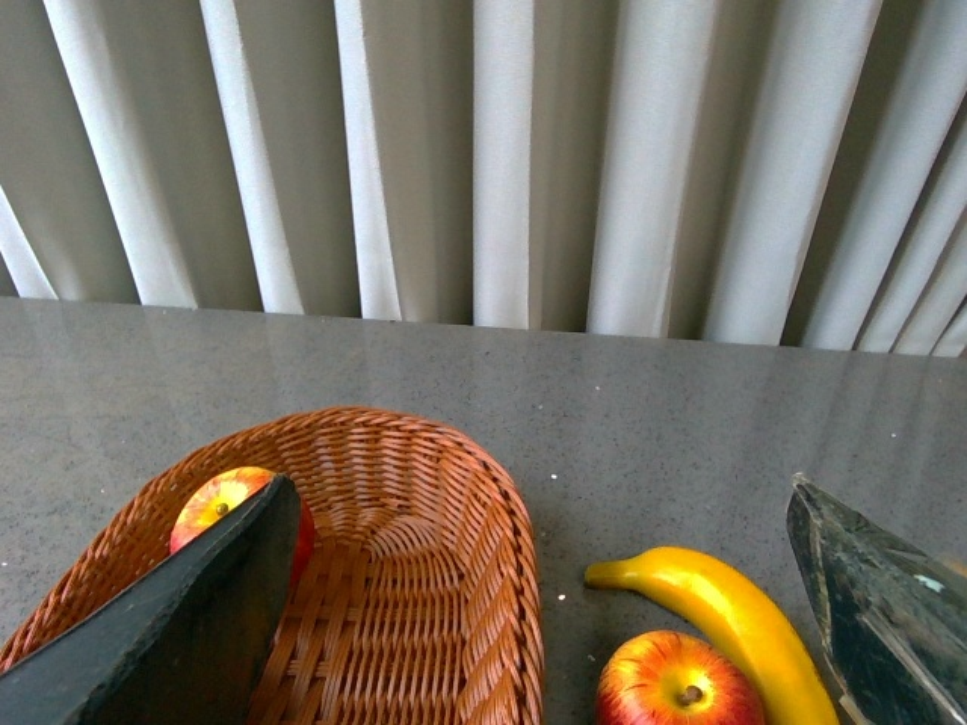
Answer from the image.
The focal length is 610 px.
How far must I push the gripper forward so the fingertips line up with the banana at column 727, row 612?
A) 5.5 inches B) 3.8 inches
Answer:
A)
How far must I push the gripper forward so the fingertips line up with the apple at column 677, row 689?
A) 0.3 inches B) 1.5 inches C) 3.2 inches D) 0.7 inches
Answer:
C)
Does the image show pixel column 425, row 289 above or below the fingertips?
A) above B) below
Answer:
A)
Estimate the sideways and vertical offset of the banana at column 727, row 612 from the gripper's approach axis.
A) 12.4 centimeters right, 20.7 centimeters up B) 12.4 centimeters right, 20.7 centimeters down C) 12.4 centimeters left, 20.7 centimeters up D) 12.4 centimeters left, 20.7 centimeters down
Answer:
B)
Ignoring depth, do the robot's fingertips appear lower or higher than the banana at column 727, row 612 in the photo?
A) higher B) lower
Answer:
A)
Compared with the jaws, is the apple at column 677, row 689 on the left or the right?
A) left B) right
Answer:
B)
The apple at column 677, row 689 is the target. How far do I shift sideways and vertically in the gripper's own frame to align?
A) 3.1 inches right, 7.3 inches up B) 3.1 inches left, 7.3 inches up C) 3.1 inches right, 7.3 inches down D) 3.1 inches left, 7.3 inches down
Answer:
C)
